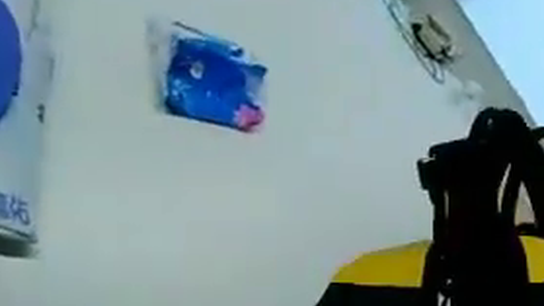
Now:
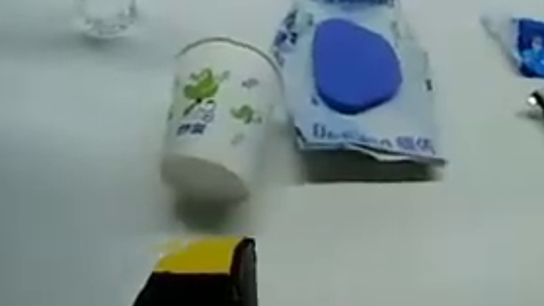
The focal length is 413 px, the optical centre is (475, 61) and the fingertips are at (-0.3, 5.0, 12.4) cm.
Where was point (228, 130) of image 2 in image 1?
out of view
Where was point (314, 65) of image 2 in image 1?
out of view
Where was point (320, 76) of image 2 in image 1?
out of view
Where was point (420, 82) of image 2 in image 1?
[32, 106]
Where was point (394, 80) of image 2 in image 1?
[8, 94]
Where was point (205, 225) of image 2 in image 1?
out of view
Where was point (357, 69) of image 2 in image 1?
out of view
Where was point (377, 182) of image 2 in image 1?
out of view
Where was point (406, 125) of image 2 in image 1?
[4, 173]
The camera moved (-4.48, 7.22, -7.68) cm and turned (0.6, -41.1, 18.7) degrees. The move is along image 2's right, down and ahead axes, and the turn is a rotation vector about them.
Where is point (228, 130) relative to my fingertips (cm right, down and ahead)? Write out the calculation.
Same point in image 1: out of view, so can't triangulate
Depth ≈ 18.1 cm
Right of the camera ≈ -12.5 cm
Down from the camera ≈ 3.5 cm
Offset = (right, down, depth) - fingertips = (-12.5, 3.5, 18.1) - (-0.3, 5.0, 12.4) = (-12.2, -1.5, 5.7) cm
If I closed now, would that point be between the fingertips? no
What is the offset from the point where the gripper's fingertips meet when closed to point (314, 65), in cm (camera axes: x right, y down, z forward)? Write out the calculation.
Same point in image 1: out of view, so can't triangulate
Depth ≈ 30.8 cm
Right of the camera ≈ -12.6 cm
Down from the camera ≈ 0.3 cm
Offset = (right, down, depth) - fingertips = (-12.6, 0.3, 30.8) - (-0.3, 5.0, 12.4) = (-12.3, -4.7, 18.4) cm
If I closed now, would that point be between the fingertips? no
